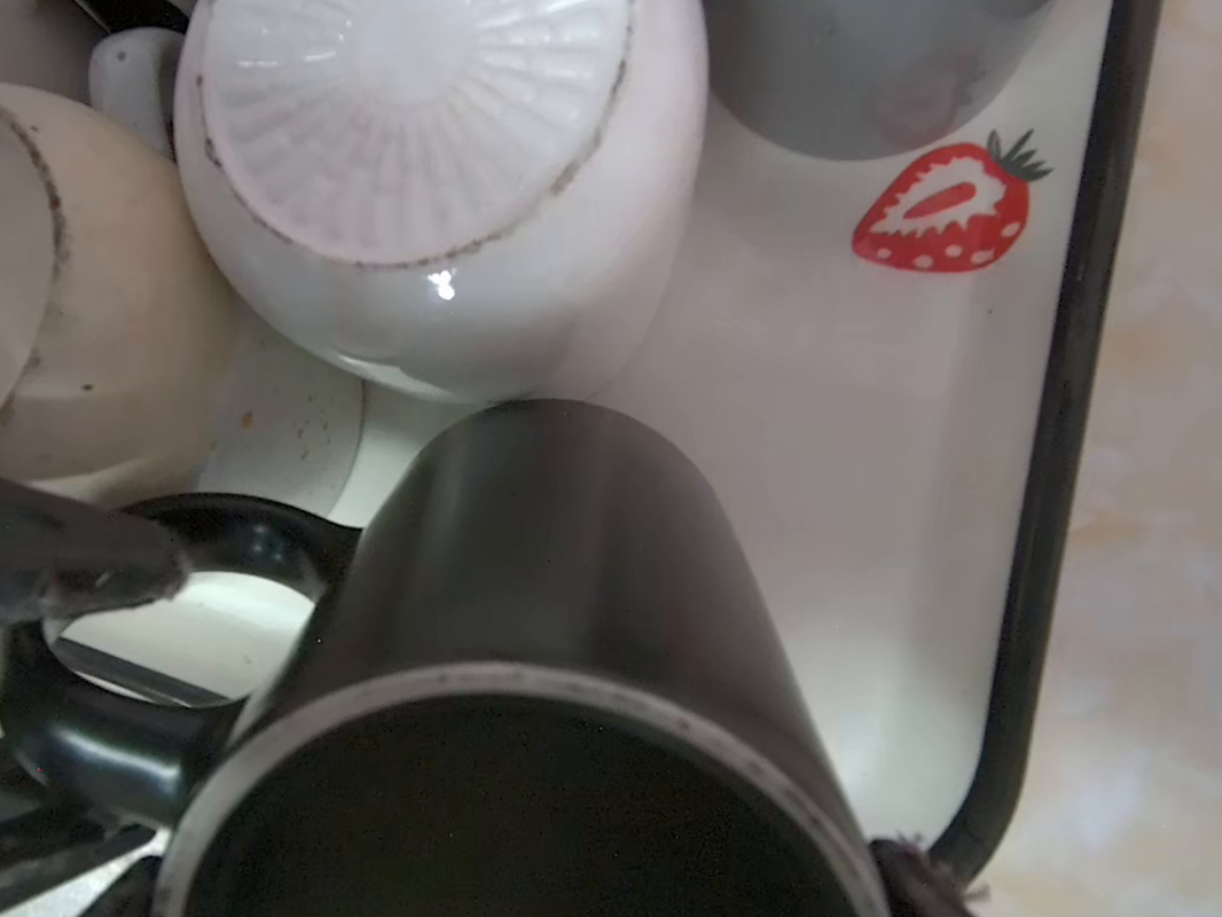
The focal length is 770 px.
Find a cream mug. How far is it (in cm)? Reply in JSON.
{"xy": [444, 100], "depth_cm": 12.0}
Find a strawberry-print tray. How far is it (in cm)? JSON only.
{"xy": [863, 367], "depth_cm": 18.6}
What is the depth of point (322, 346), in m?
0.131
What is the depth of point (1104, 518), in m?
0.173
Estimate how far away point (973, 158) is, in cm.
18.7
